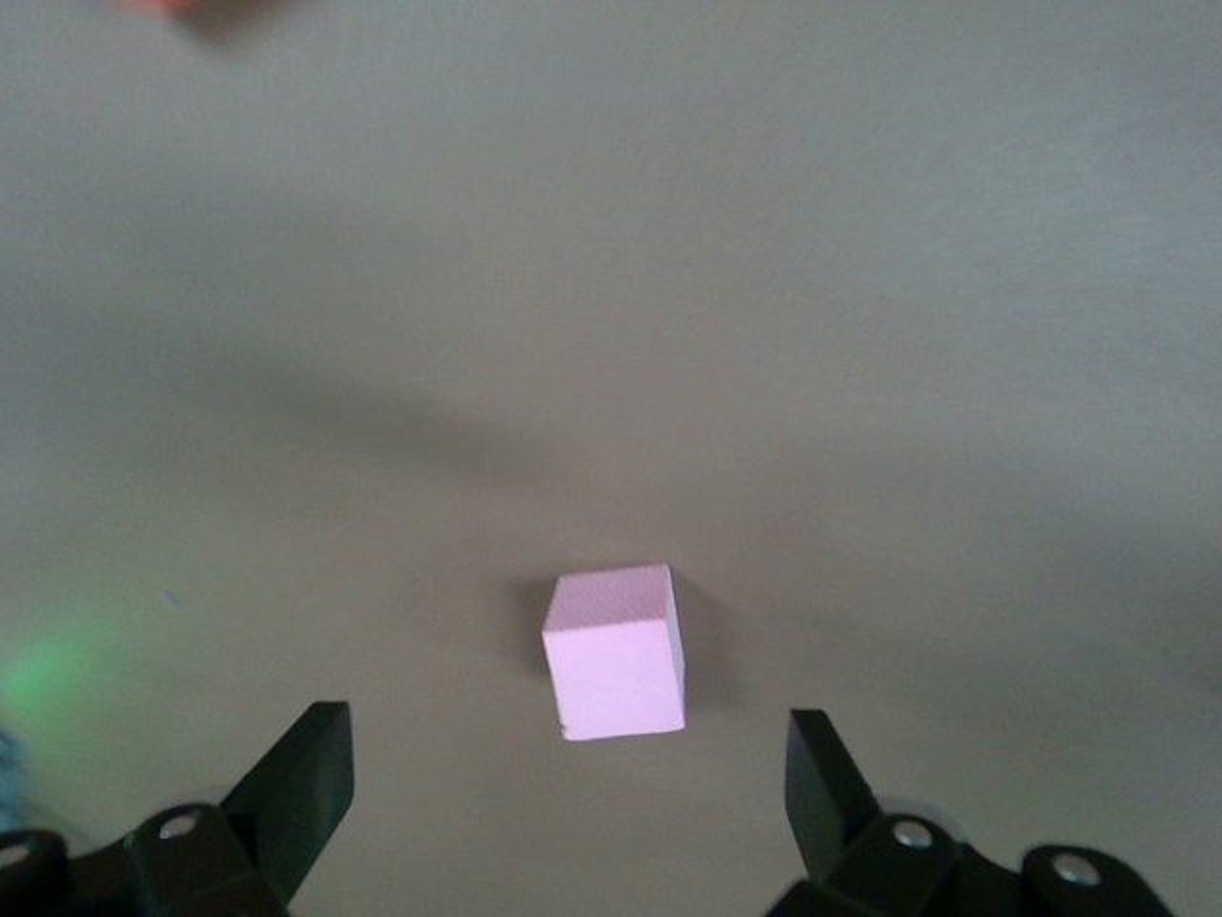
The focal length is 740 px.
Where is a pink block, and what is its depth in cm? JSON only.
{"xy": [613, 644], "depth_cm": 34.2}
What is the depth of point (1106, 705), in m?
0.401
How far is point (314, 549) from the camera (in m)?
0.409
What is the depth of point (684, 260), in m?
0.342
